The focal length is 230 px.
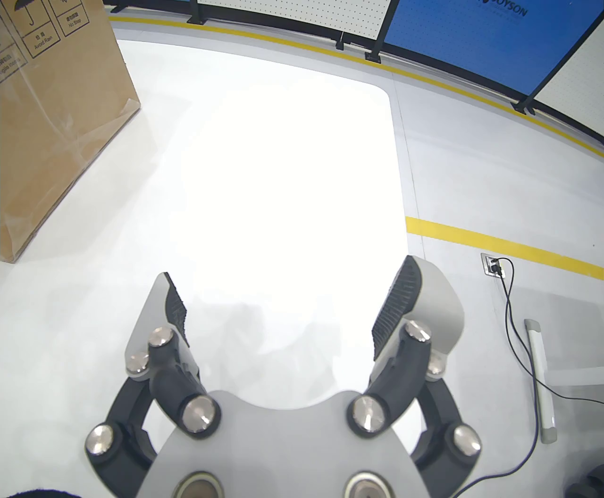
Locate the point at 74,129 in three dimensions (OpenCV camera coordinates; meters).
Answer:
(-0.217, -0.123, 0.204)

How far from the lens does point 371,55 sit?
1.78 metres

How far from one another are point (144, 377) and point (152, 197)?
0.21 meters

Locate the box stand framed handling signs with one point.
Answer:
(70,23)

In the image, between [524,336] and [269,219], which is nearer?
[269,219]

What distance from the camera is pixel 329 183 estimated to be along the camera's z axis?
0.896 feet

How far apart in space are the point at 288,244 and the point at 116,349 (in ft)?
0.55

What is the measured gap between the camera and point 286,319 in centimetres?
20.2

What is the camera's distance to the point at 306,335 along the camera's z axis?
0.20 metres

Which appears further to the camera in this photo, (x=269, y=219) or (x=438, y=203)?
(x=438, y=203)

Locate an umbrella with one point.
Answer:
(21, 4)

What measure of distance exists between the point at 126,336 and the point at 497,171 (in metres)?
2.06

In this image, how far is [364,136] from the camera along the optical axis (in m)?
0.32

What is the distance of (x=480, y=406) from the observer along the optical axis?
776 mm

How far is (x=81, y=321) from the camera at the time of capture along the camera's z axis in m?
0.18

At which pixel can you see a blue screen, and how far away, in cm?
(462, 43), 159.2 cm

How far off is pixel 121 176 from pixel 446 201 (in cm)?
141.8

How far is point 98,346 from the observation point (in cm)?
17.4

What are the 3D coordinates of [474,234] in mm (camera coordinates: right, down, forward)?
(931, -100, 1137)

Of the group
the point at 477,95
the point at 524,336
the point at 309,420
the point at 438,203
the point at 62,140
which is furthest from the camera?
the point at 477,95
